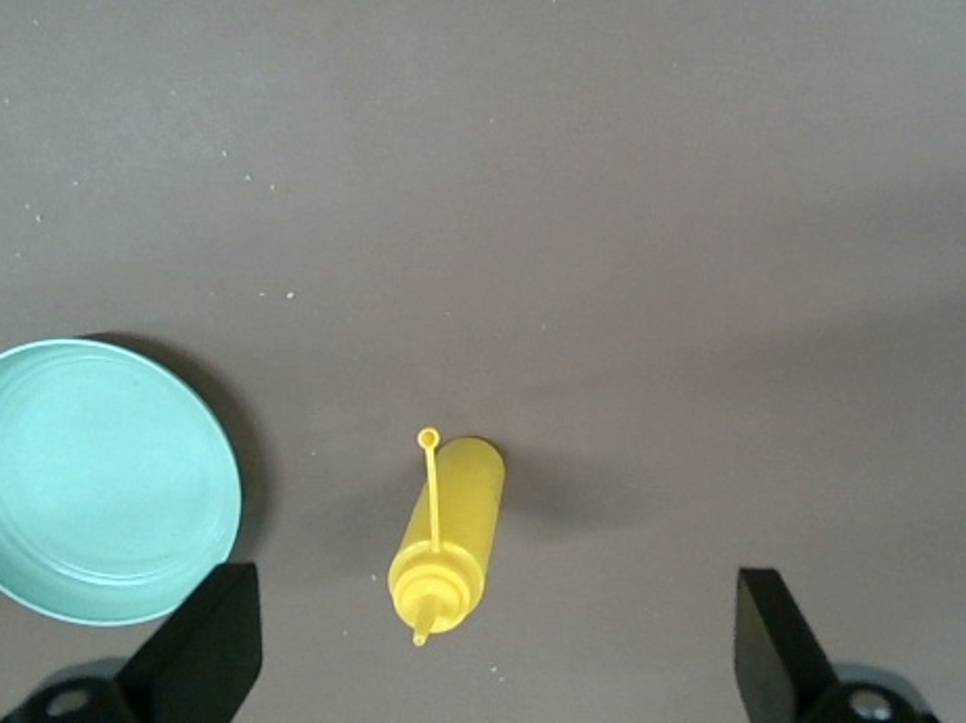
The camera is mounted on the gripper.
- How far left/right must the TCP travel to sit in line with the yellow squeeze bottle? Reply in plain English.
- It's 0.046m left.
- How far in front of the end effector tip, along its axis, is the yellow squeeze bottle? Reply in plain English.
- 0.210m.
